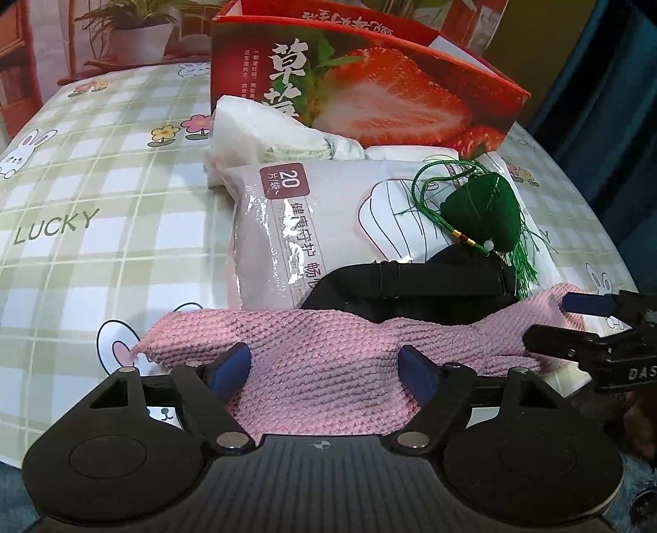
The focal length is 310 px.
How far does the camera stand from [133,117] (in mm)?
261

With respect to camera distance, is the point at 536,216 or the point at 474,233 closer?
the point at 474,233

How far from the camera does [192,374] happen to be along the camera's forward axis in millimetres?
88

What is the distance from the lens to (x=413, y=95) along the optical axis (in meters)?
0.22

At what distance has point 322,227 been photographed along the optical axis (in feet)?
0.62

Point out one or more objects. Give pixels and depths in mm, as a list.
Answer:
- green-and-white checked tablecloth (103, 197): 196 mm

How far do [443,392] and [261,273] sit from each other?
0.12 meters

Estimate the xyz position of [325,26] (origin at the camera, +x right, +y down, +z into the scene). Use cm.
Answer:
(0.2, -17.7, 16.3)

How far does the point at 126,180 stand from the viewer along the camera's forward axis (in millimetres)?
210

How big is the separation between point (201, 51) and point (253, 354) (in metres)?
0.59

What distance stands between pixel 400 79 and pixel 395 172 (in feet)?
0.27

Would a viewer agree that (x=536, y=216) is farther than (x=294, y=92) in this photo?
Yes

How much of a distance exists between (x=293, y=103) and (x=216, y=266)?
14.2cm

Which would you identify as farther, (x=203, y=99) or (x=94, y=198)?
(x=203, y=99)

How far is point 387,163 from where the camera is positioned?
0.23m

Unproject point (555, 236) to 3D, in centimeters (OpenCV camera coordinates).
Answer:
(28.7, -4.9, 29.7)

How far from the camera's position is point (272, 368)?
0.13 m

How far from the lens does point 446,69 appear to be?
19.8 cm
